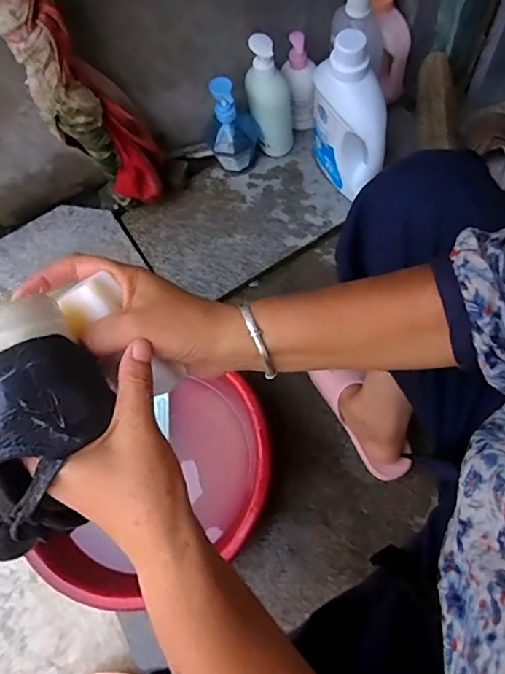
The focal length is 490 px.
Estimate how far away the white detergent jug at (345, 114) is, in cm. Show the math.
Endpoints: (349, 27), (349, 200)
True size ≈ 29.2 cm
Size in the image = 200 − 27 = 173 px
Distance = focal length × true size / size in the image = 490 × 29.2 / 173 = 82.7 cm
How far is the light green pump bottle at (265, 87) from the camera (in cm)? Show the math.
Endpoints: (254, 32), (281, 156)
True size ≈ 22.9 cm
Size in the image = √((281 − 254)² + (156 − 32)²) = 127 px
Distance = focal length × true size / size in the image = 490 × 22.9 / 127 = 88.4 cm
